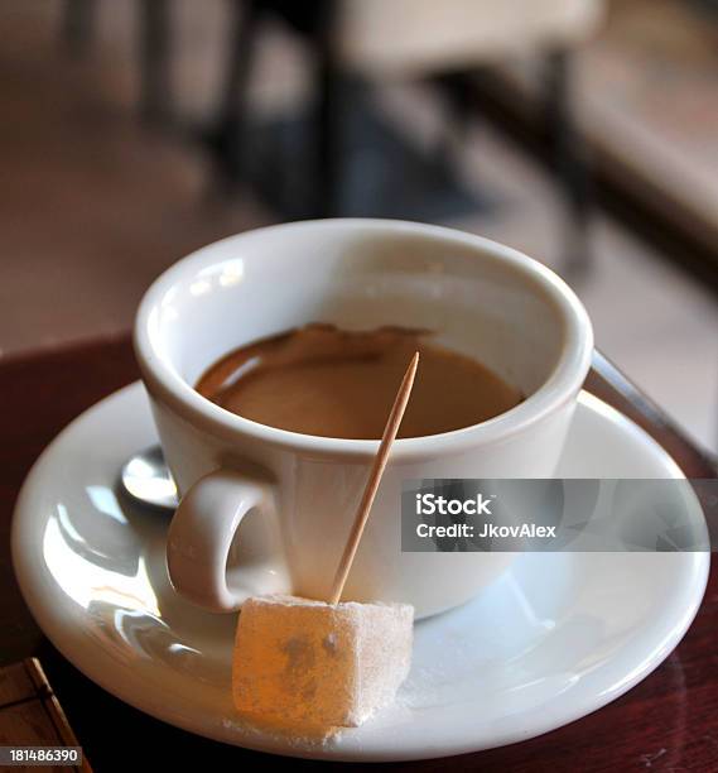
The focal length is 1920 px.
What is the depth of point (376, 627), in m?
0.335
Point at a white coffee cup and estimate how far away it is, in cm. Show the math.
Pixel: (313, 478)
Opposite edges: (169, 531), (559, 281)
Apparent span = √((559 - 169)² + (531 - 281)²) = 463 px
Physical span ≈ 8.7 cm
Distance from the camera = focal length · physical span / apparent span = 1920 · 8.7 / 463 = 36.1 cm
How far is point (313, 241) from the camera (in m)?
0.404
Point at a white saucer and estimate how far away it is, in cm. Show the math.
Pixel: (457, 652)
Opposite edges: (18, 576), (679, 637)
Apparent span = √((679 - 18)² + (637 - 576)²) = 664 px
Physical span ≈ 12.3 cm
Distance from the camera = focal length · physical span / apparent span = 1920 · 12.3 / 664 = 35.6 cm
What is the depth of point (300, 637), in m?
0.332
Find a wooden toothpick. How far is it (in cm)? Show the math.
Pixel: (375, 479)
Opposite edges: (332, 603), (418, 353)
Apparent span = √((418 - 332)² + (603 - 353)²) = 264 px
Physical span ≈ 4.7 cm
Distance from the camera = focal length · physical span / apparent span = 1920 · 4.7 / 264 = 34.2 cm
